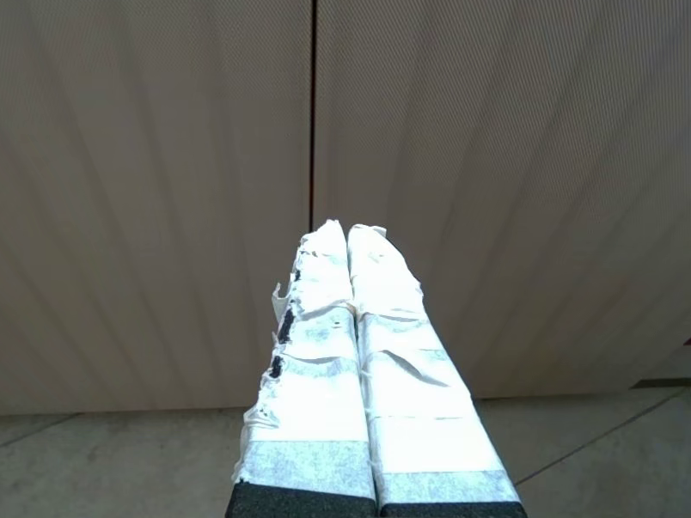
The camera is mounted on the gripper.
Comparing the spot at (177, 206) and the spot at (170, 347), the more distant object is the spot at (170, 347).
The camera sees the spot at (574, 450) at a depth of 76.4 centimeters.
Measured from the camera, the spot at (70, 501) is 67.1 centimeters away.
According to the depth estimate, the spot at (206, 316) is 51.3 centimeters from the camera.
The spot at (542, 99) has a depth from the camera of 34.3 centimeters.
